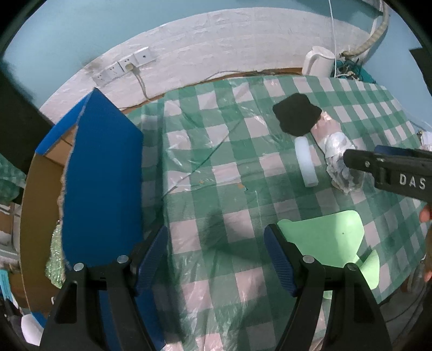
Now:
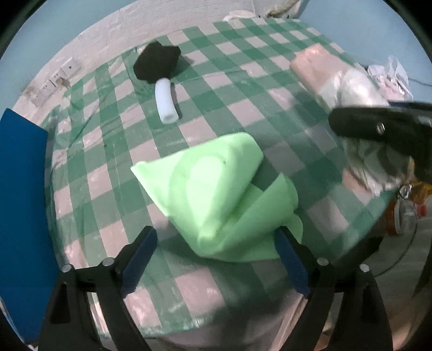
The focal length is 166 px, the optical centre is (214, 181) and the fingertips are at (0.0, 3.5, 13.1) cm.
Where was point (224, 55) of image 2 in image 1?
[341, 122]
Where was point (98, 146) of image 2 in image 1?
[235, 186]
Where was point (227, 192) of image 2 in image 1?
[344, 259]
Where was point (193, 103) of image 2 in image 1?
[325, 172]
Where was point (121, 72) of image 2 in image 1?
[249, 102]
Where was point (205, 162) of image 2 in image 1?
[332, 230]
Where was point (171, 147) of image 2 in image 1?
[309, 211]
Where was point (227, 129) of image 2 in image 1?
[346, 205]
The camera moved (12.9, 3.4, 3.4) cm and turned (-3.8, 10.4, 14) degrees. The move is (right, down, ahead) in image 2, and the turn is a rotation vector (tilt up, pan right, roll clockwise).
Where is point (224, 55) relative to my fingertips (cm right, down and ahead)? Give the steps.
Match in image 1: (341, 122)
Lens distortion: too large to triangulate
Depth by eye ≈ 19.9 cm
Right of the camera ≈ 1.4 cm
Down from the camera ≈ -19.4 cm
From the fingertips = (right, down, depth) − fingertips = (1.4, -19.4, 19.9) − (0.0, 3.5, 13.1) = (1.4, -22.9, 6.8) cm
Would the fingertips close on that exact spot? no
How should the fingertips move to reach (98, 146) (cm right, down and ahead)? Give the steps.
Match in image 1: (235, 186)
Lens distortion: too large to triangulate
Depth by eye ≈ 16.0 cm
Right of the camera ≈ -14.0 cm
Down from the camera ≈ -4.3 cm
From the fingertips = (right, down, depth) − fingertips = (-14.0, -4.3, 16.0) − (0.0, 3.5, 13.1) = (-14.0, -7.8, 2.9) cm
Would the fingertips close on that exact spot? no
